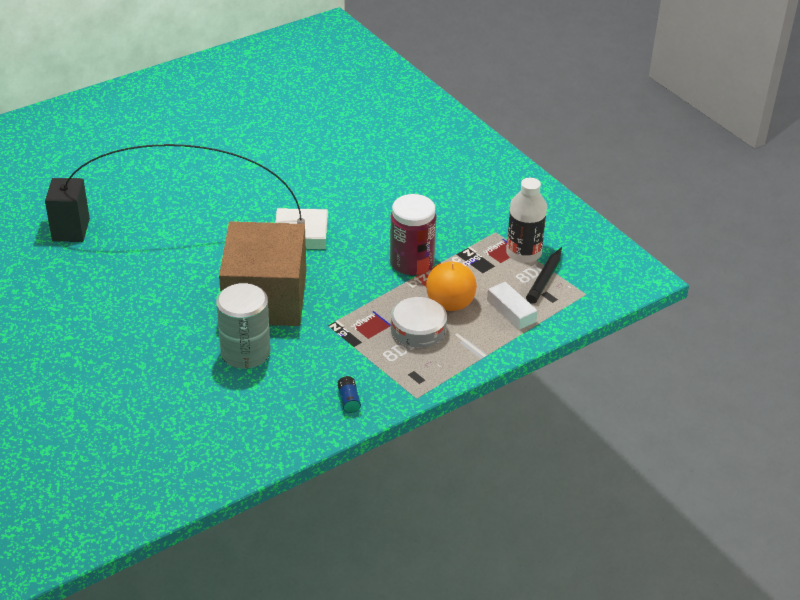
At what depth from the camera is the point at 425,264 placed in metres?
2.243

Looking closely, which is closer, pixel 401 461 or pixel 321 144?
pixel 321 144

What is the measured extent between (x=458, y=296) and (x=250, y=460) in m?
0.421

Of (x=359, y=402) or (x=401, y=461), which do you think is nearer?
(x=359, y=402)

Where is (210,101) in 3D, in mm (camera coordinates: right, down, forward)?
(-351, -368, 2621)

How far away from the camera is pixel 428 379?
2.080m

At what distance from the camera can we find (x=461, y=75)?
417.2 cm

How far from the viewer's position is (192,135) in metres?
2.537

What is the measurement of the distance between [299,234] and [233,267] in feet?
0.409

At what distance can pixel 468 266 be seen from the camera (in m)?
2.277

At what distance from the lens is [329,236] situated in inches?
91.66

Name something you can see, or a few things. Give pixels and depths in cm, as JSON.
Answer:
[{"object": "battery", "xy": [349, 394], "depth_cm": 201.7}, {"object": "can", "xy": [243, 325], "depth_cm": 202.7}]

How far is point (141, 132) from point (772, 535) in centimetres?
149.4

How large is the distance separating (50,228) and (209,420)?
0.494m

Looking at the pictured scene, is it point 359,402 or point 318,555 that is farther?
point 318,555

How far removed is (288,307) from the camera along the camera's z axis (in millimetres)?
2137

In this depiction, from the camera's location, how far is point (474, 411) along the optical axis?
3.134m

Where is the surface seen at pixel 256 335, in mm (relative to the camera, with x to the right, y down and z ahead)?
(-208, 51, 2048)
